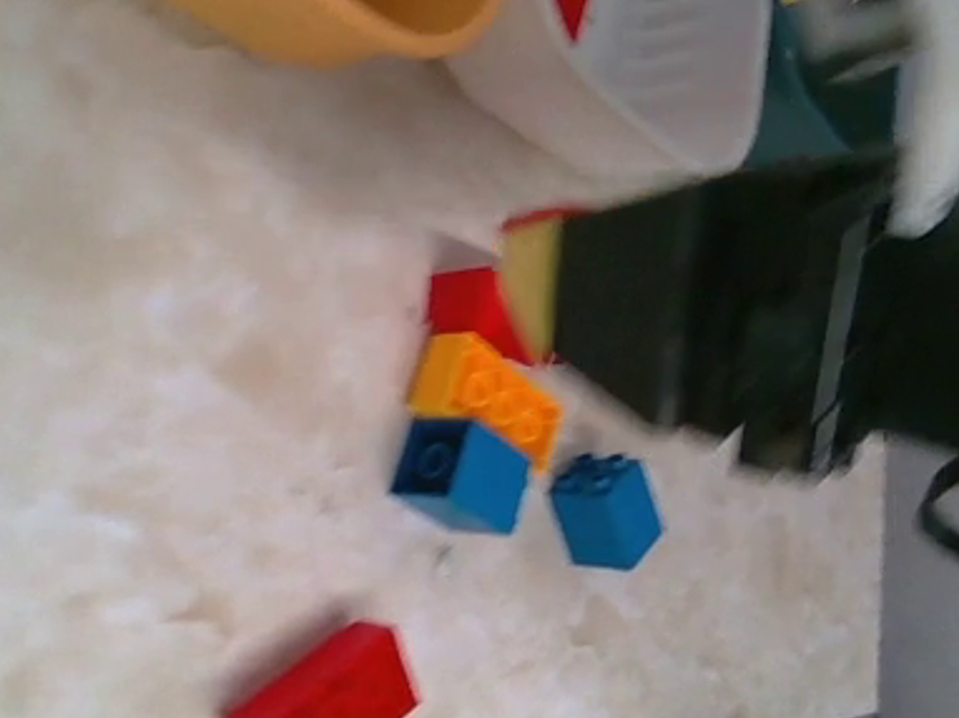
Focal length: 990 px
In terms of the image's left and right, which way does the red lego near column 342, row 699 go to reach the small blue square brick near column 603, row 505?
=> Right
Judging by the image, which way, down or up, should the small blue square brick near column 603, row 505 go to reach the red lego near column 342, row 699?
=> Down
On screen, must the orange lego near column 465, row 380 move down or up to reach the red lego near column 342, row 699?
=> Down
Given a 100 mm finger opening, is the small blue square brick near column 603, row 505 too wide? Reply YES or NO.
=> NO
